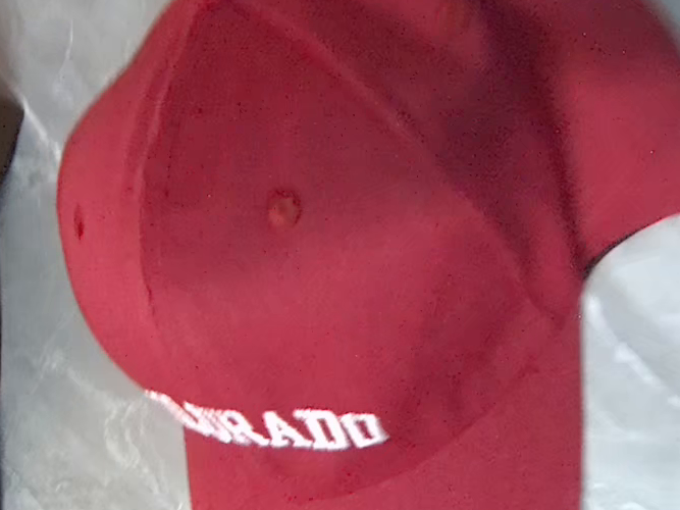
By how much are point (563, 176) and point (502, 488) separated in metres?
0.10

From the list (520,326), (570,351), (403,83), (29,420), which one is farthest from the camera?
(29,420)

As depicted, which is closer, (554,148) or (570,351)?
(554,148)

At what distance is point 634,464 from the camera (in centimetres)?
20.4

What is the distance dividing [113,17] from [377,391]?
211mm

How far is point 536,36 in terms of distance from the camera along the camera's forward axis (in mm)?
162

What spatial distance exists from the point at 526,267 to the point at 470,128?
0.125 ft

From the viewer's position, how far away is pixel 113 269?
0.19 meters

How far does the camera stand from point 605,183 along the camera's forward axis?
175 millimetres

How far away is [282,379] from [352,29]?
8.2 centimetres

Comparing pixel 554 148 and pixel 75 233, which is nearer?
pixel 554 148

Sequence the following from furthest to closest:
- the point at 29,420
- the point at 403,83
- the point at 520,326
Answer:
1. the point at 29,420
2. the point at 520,326
3. the point at 403,83

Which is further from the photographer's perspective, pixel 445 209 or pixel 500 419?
pixel 500 419

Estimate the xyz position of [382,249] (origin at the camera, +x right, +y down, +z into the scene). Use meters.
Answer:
(0.011, -0.001, 0.163)

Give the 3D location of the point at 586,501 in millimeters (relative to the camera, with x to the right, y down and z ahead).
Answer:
(82, 76, 213)

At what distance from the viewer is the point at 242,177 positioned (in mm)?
166

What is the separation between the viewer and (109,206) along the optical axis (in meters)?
0.19

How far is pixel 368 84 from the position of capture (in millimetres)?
158

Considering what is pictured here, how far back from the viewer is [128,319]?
0.623 feet

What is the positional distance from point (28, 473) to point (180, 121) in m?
0.24

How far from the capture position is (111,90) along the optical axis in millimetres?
203

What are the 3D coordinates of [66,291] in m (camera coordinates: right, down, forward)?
(-0.113, 0.015, 0.341)

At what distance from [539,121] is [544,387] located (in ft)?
0.28
